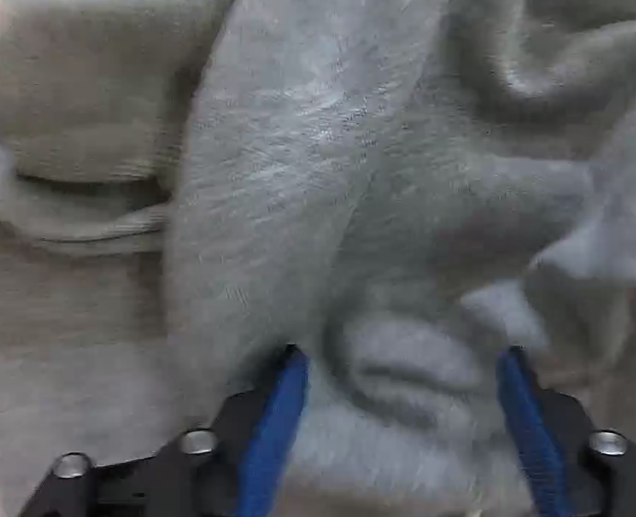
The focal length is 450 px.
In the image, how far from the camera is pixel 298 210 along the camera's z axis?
101 mm

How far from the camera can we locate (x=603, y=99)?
0.113 metres

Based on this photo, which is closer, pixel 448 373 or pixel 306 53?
pixel 306 53

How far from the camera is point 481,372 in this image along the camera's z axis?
0.397 feet

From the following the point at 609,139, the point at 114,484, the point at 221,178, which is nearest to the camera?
the point at 114,484

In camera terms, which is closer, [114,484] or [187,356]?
[114,484]

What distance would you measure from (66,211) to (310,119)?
2.95 inches

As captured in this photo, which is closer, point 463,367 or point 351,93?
point 351,93

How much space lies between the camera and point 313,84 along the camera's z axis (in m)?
0.093

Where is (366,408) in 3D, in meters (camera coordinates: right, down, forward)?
(0.012, 0.042, 0.121)

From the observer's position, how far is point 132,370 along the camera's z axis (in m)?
0.117

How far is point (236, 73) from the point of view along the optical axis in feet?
0.290

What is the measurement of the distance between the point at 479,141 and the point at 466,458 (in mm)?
94

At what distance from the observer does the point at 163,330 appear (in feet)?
0.389

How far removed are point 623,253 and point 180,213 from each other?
10.8cm

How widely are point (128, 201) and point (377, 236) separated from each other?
2.74 inches

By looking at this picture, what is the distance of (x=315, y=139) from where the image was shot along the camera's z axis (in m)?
0.097

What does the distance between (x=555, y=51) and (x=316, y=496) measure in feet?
0.514

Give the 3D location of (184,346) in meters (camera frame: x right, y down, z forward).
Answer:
(-0.033, 0.021, 0.104)

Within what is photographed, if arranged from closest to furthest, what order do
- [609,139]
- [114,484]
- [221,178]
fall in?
[114,484], [221,178], [609,139]

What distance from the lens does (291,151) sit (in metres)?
0.095

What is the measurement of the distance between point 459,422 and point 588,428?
0.174 ft

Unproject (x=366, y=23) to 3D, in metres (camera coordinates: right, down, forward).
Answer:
(0.009, -0.054, 0.093)
